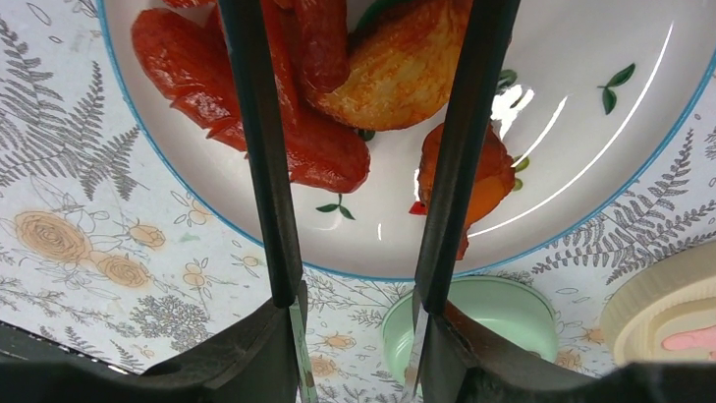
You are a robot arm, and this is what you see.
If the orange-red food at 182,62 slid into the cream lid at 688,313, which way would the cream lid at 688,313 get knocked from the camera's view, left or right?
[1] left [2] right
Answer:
2
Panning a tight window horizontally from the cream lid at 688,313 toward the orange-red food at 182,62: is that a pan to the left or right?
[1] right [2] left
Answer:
2
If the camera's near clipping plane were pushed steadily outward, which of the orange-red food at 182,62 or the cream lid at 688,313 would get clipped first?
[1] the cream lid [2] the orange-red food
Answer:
2
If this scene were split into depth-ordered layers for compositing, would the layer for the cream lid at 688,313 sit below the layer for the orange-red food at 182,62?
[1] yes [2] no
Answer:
1
